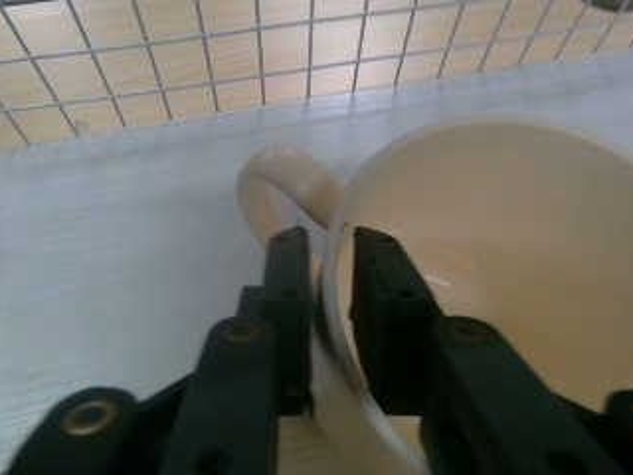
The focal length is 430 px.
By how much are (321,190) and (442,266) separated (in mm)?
83

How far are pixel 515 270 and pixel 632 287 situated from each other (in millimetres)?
41

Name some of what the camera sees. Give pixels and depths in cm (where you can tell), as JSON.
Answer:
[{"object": "handle", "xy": [273, 177]}, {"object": "mug", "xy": [521, 285], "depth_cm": 17.0}]

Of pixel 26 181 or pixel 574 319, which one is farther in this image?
pixel 26 181

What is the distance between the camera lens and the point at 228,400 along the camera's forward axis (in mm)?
56

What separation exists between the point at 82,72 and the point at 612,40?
33.9 cm

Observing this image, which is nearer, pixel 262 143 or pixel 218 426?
pixel 218 426

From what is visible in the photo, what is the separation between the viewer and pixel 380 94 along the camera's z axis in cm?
24.6

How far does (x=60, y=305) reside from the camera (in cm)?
17.1

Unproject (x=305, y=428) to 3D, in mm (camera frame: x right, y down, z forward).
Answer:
(-4, 74, 166)

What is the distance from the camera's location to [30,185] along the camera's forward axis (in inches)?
7.95

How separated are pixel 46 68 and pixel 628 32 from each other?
377 mm

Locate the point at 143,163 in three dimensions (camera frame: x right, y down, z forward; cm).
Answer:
(-8.7, -3.7, 21.1)

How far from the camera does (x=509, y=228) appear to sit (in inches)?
6.42

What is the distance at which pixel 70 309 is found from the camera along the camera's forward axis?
6.73 inches

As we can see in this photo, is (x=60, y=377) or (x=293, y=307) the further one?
(x=60, y=377)

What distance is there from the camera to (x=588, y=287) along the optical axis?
14.8 centimetres

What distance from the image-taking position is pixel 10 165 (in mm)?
207
